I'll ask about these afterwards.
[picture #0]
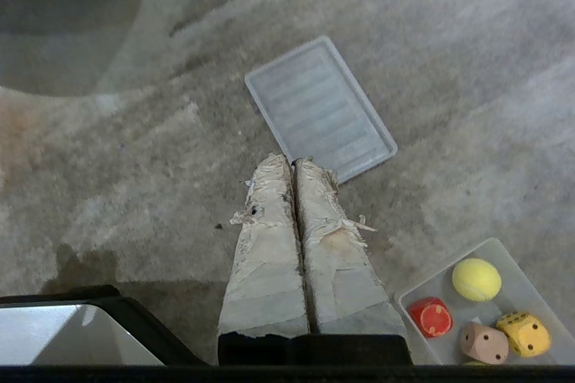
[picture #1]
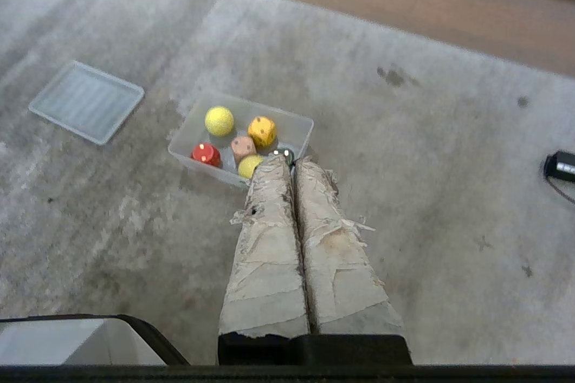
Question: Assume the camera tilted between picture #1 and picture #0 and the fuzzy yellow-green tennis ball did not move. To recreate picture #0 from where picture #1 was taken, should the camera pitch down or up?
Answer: up

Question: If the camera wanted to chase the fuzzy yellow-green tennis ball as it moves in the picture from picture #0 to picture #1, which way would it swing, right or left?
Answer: left

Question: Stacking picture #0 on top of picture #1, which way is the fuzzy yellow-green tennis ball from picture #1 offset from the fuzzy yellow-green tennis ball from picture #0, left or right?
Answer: left

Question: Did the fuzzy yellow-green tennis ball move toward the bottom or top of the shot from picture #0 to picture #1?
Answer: top

